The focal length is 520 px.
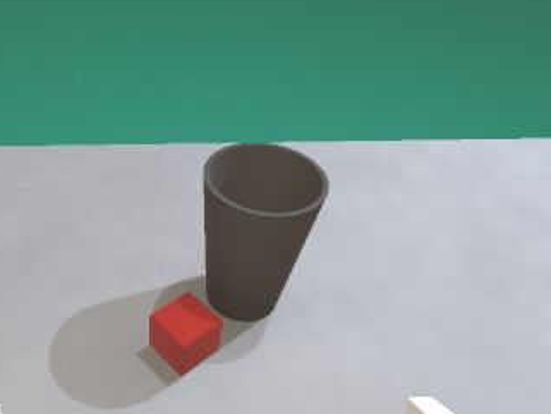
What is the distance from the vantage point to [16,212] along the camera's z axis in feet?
1.26

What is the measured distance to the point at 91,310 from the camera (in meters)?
0.33

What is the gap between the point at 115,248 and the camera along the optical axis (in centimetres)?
37.4

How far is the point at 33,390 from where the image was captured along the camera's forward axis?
0.892 ft

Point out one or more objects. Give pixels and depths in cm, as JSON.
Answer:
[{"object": "cup", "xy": [251, 237], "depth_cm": 28.6}, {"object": "block", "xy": [184, 332], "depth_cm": 28.9}]

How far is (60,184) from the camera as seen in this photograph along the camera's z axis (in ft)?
1.38

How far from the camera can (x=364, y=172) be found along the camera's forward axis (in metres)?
0.51

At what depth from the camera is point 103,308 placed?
0.33m
